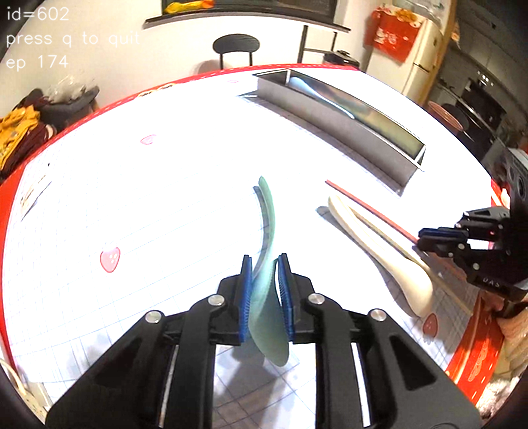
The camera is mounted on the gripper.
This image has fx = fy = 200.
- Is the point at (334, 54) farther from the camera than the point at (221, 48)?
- yes
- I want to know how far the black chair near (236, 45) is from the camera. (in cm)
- 77.0 centimetres
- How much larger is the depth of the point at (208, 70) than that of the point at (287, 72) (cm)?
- 65.1 centimetres
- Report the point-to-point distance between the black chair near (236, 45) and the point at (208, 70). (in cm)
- 27.2 centimetres
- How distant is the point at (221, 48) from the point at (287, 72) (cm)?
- 76.9 centimetres
